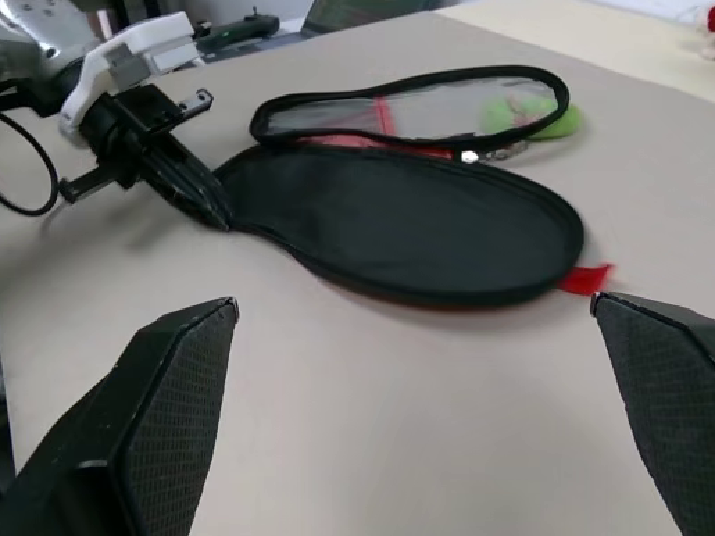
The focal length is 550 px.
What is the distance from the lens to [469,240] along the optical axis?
0.338 metres

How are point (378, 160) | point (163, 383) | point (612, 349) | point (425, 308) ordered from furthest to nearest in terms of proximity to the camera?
point (378, 160), point (425, 308), point (612, 349), point (163, 383)

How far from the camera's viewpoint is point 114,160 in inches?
14.69

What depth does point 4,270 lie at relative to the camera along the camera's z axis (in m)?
0.349

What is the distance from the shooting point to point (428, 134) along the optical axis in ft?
1.503

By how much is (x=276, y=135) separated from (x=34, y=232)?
0.195m

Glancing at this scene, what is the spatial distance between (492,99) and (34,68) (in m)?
0.365

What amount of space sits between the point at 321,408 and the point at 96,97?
24.8cm

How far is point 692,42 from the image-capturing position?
58.8cm

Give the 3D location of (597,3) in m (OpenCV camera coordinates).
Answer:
(0.320, -0.353, 0.723)

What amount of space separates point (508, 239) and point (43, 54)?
0.318 metres

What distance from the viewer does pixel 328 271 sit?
1.066 ft

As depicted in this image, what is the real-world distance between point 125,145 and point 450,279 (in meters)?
0.231

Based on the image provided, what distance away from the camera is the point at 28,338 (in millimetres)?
304

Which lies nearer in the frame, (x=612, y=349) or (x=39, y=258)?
(x=612, y=349)

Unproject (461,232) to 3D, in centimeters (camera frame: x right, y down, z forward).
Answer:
(6.5, -2.2, 34.5)

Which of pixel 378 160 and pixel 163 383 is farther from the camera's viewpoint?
pixel 378 160

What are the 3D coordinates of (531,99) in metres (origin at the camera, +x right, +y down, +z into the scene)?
(0.155, -0.151, 0.489)

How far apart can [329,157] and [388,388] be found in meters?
0.223

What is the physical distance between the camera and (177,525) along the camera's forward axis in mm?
72

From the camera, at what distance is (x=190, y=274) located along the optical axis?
335mm

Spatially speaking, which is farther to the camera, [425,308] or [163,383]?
[425,308]

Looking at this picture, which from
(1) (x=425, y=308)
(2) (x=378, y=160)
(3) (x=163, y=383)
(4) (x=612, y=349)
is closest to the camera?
(3) (x=163, y=383)
